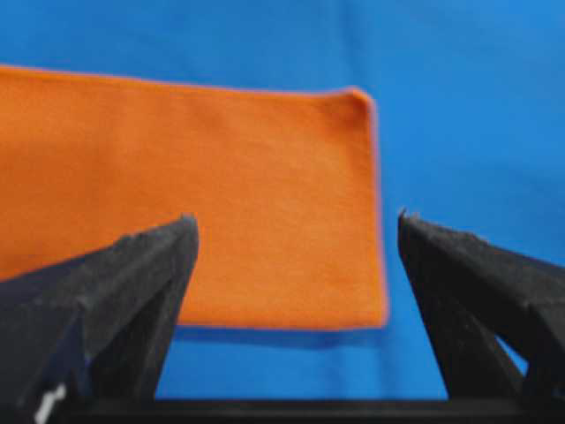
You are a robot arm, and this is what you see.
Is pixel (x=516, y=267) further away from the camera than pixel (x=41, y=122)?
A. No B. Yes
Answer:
A
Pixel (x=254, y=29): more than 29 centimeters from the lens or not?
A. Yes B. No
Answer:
A
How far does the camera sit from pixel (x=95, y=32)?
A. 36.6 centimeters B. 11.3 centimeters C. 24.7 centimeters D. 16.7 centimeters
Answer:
A
